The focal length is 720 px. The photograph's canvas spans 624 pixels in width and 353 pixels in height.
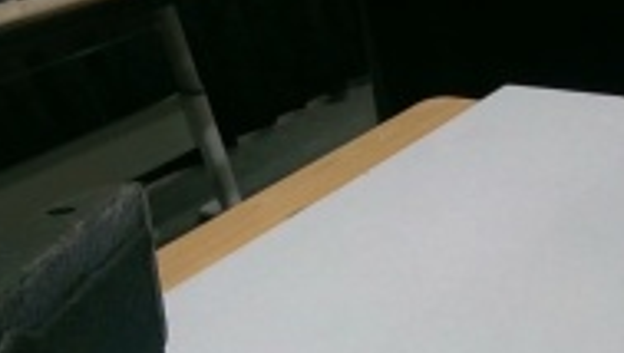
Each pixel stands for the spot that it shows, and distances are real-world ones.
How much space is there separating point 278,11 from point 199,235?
2.07m

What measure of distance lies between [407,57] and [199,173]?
101.9 cm

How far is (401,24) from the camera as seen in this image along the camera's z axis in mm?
1603

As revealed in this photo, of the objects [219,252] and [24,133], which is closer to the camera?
[219,252]

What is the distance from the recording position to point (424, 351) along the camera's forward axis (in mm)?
361

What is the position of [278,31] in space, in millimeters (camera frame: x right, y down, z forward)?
(-101, -495, 2586)

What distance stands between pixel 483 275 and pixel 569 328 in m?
0.07

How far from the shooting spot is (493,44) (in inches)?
62.33

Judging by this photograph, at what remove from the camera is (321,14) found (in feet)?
8.79

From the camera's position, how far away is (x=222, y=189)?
6.554ft

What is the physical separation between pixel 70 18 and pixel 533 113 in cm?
82.4

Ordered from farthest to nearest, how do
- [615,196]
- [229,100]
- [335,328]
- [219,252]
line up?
1. [229,100]
2. [219,252]
3. [615,196]
4. [335,328]

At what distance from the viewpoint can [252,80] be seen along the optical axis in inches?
101.01

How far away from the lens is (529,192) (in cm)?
48.2

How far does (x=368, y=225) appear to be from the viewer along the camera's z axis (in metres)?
0.50

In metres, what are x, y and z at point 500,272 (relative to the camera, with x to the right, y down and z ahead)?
(0.110, 0.056, 0.407)

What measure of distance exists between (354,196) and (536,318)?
8.29 inches

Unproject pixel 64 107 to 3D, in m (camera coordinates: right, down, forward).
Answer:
(-0.673, -0.185, 2.162)

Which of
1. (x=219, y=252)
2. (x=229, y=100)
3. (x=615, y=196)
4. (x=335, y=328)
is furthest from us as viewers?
(x=229, y=100)

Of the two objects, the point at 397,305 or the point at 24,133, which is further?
the point at 24,133

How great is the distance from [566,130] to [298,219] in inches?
8.89

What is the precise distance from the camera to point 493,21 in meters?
1.56
